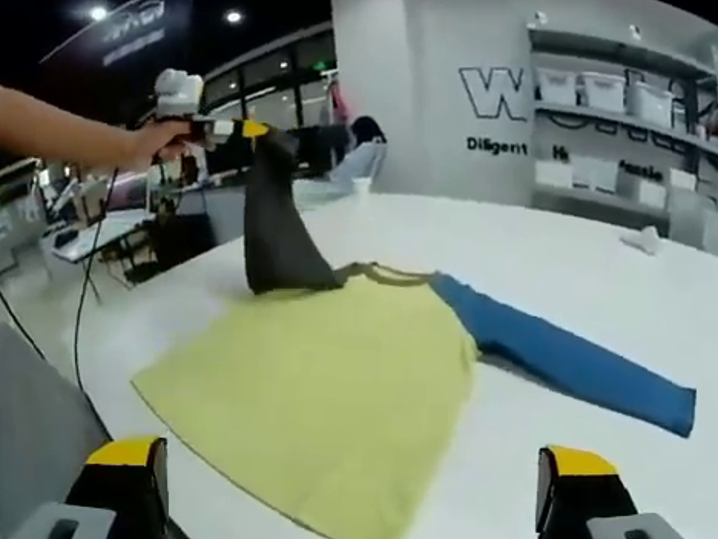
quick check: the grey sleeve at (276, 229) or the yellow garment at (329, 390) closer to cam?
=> yellow garment
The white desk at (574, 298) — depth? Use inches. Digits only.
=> 17.5
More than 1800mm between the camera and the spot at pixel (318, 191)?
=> yes
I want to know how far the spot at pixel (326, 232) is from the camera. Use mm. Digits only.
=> 836
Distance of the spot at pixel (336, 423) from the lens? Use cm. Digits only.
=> 27.1
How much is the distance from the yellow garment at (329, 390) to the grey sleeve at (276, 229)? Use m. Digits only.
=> 0.290
